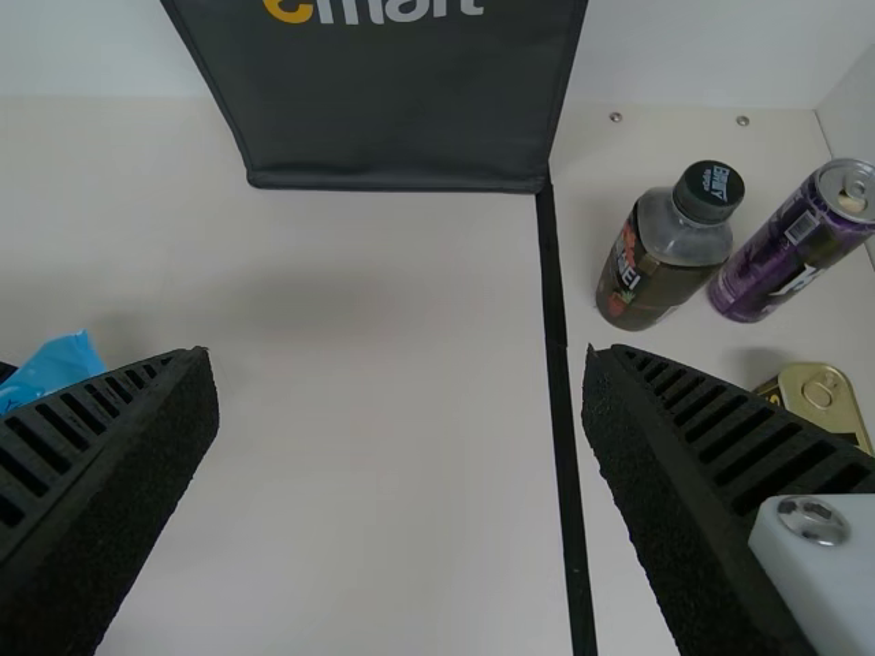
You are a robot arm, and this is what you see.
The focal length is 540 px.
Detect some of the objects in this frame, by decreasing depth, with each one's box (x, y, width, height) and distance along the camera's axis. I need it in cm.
- black emart bag: [163, 0, 424, 193], 44.5 cm
- gold tin can: [753, 364, 122, 91], 41.2 cm
- plastic bottle: [596, 160, 149, 171], 36.9 cm
- purple beverage can: [708, 159, 167, 164], 35.9 cm

